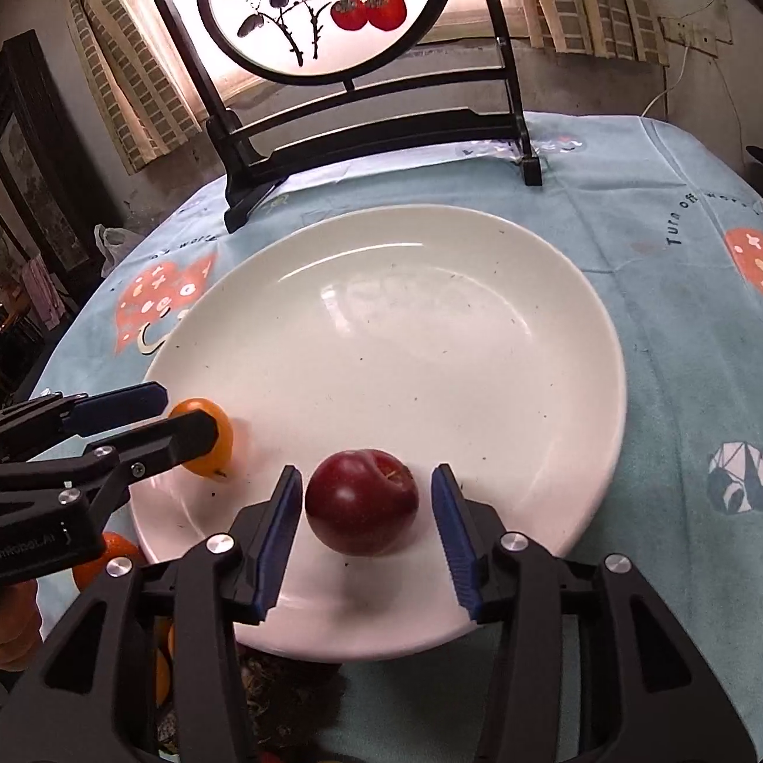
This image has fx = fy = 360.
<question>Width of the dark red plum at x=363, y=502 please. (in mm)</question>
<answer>Close to 38 mm.</answer>
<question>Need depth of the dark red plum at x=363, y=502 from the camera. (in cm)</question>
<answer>Depth: 10.8 cm.</answer>
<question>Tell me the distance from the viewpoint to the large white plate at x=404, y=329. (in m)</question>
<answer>Close to 0.198 m.</answer>
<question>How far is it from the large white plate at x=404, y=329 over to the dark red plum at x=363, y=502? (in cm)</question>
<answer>~11.4 cm</answer>
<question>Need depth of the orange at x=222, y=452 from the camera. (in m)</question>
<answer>It's 0.160 m away.</answer>
